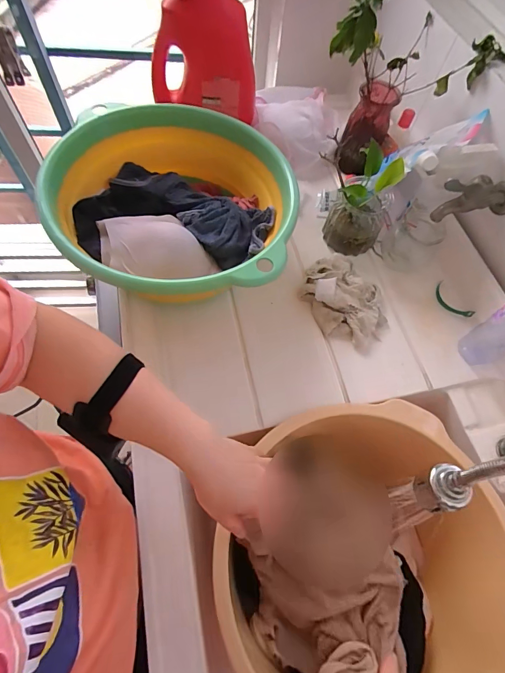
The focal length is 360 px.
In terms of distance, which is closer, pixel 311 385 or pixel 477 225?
pixel 311 385

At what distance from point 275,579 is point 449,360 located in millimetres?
414

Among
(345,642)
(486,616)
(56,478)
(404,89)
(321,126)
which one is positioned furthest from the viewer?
(321,126)

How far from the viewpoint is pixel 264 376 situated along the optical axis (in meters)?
0.56

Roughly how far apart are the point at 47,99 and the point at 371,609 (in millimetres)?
1570

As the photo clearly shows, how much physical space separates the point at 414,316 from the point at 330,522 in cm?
35.9

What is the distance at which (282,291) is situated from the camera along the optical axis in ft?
1.99

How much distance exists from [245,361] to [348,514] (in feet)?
0.84

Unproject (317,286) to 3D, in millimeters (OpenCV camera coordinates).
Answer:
(105, -83, 591)

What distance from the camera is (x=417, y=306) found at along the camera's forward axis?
636 millimetres

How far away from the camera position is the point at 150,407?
36.2 centimetres

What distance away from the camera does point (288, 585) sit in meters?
0.47

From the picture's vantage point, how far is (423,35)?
668 millimetres

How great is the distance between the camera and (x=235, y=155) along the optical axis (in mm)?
626

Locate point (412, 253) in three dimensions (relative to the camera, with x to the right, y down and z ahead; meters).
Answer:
(0.290, -0.153, 0.660)

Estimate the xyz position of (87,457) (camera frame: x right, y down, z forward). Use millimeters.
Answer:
(-205, 149, 452)

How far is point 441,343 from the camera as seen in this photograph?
611mm

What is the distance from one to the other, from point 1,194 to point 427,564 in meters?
2.12

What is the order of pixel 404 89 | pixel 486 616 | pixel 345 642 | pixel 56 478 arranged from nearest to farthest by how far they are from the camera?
pixel 56 478 < pixel 345 642 < pixel 486 616 < pixel 404 89

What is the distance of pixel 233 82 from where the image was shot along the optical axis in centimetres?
62.4

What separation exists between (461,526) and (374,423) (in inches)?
9.87

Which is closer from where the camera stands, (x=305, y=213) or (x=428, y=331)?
(x=428, y=331)

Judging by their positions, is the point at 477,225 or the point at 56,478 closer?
the point at 56,478
